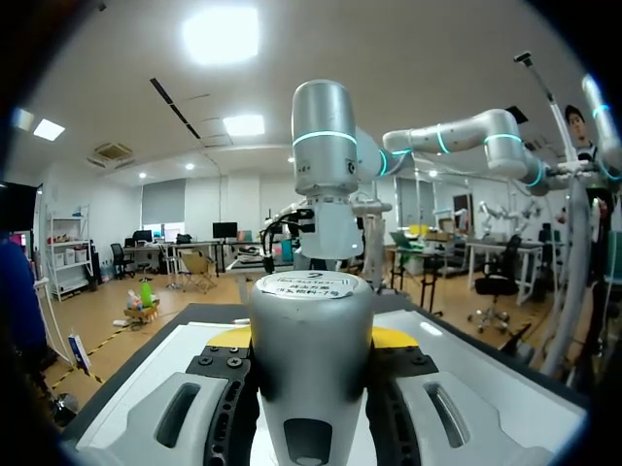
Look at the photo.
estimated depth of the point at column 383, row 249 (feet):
7.1
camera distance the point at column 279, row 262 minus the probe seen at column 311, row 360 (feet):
4.6
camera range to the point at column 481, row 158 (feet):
10.1
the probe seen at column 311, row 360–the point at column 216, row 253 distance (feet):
15.5
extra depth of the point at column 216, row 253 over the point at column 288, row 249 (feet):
9.0
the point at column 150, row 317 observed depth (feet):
5.6
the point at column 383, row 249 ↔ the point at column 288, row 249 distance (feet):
3.8
